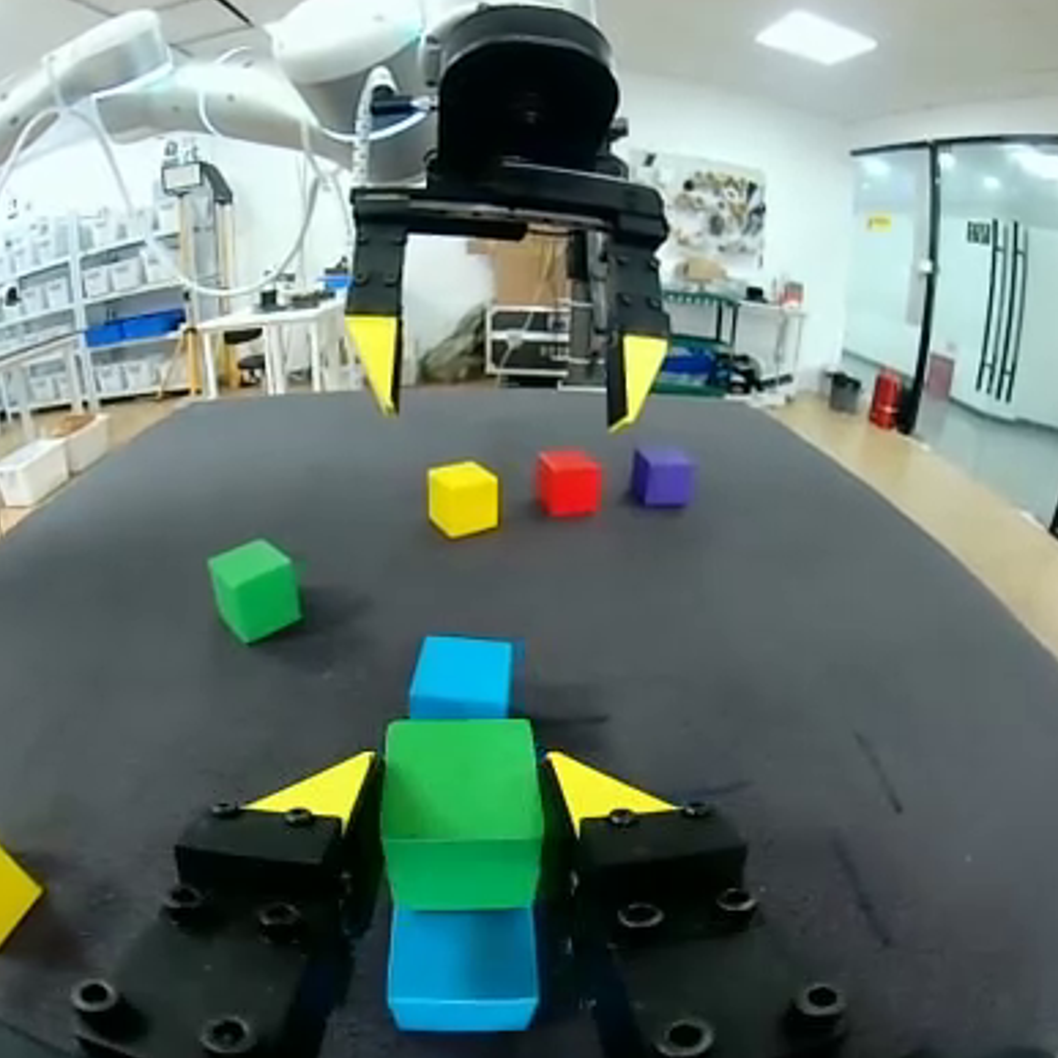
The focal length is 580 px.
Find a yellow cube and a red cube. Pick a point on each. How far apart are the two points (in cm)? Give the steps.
Yellow cube: at (460, 490), depth ≈ 31.4 cm
Red cube: at (570, 477), depth ≈ 33.8 cm
Gap across the image ≈ 6.4 cm
Depth gap = 33.8 − 31.4 = 2.4 cm
Total distance = √(gap across the image² + depth gap²) = √(6.4² + 2.4²) = 6.8 cm
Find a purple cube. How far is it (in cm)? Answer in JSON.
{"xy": [662, 482], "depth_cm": 35.4}
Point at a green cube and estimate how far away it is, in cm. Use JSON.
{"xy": [460, 810], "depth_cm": 9.3}
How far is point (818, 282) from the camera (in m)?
3.913
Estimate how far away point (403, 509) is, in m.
0.354
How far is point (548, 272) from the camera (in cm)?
363.1
